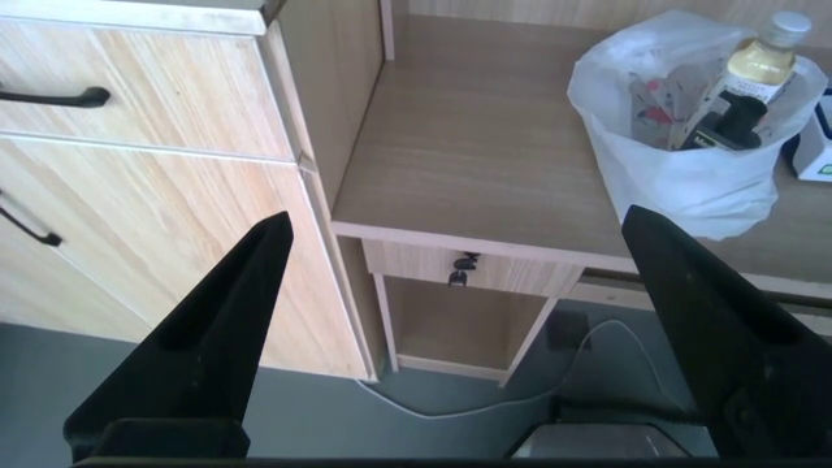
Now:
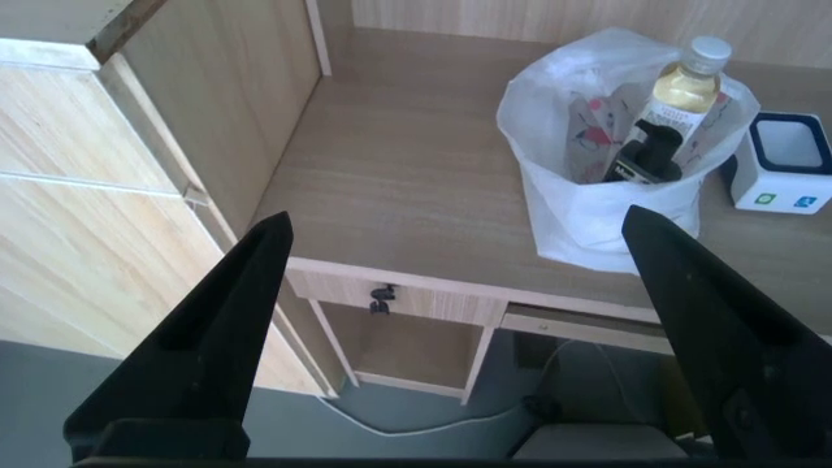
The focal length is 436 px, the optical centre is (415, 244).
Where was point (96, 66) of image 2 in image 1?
[262, 31]
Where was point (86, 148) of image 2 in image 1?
[217, 116]
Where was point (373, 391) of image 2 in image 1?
[412, 376]
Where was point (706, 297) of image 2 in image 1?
on the gripper
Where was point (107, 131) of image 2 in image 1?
[245, 98]
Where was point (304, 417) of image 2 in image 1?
[346, 402]
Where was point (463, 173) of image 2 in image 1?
[534, 150]
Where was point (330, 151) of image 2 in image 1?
[404, 130]
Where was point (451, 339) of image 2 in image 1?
[495, 321]
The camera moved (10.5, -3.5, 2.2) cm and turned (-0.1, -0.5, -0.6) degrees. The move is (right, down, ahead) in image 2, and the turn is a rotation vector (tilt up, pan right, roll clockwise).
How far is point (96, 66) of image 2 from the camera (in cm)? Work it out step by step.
In image 1: (262, 31)
Lens distortion: small
Without the rotation = (262, 31) rotated by (0.1, 0.5, 0.6) degrees = (268, 29)
Shift in x = 268 − 96 = 172 px
Pixels from centre = 268 − 415 = -147 px
Depth = (focal length × move right − pixels from centre × move ahead) / shift = (436 × 10.5 − (-147) × 2.2) / 172 = (4578 − (-323.4)) / 172 = 4901.4 / 172 = 28.5 cm
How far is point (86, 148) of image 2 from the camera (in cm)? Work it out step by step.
In image 1: (217, 116)
Lens distortion: small
Without the rotation = (217, 116) rotated by (0.1, 0.5, 0.6) degrees = (223, 114)
Shift in x = 223 − 86 = 137 px
Pixels from centre = 223 − 415 = -192 px
Depth = (focal length × move right − pixels from centre × move ahead) / shift = (436 × 10.5 − (-192) × 2.2) / 137 = (4578 − (-422.4)) / 137 = 5000.4 / 137 = 36.5 cm
